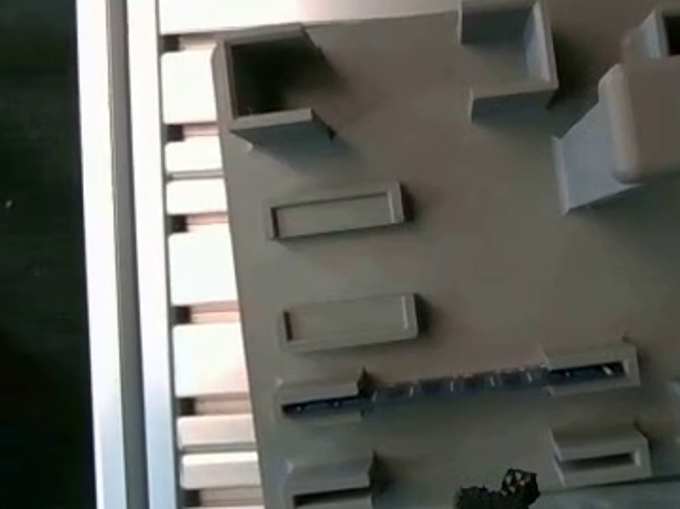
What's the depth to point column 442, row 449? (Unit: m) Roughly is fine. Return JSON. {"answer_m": 0.32}
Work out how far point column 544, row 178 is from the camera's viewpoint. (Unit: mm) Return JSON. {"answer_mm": 307}
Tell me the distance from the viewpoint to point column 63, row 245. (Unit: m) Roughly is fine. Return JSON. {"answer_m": 1.23}
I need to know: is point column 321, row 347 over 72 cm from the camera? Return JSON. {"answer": false}
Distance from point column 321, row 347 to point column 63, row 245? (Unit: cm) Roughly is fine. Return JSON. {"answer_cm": 101}
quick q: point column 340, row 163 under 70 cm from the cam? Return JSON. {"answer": true}
